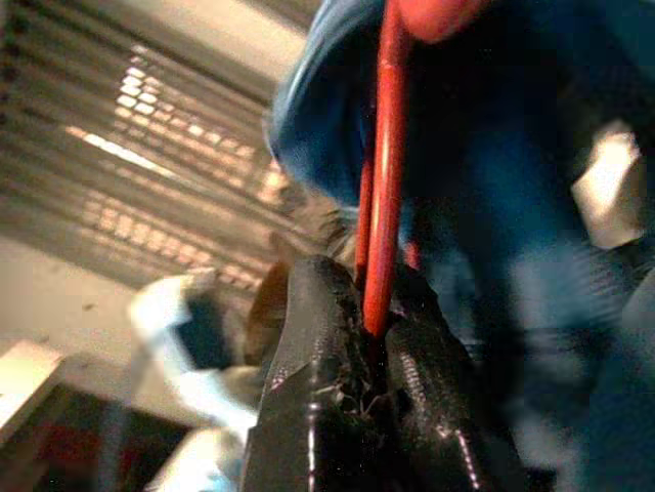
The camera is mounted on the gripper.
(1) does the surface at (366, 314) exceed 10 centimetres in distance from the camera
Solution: No.
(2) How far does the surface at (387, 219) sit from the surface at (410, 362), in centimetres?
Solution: About 2.2 centimetres.
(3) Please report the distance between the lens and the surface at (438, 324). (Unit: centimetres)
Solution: About 6.8 centimetres.
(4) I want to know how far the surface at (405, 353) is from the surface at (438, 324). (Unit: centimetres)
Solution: About 0.9 centimetres.
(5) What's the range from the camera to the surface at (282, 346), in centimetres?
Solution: About 6.6 centimetres.
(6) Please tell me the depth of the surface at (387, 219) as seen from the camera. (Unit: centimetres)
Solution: About 6.8 centimetres.
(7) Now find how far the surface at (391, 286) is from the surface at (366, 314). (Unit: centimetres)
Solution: About 0.6 centimetres.
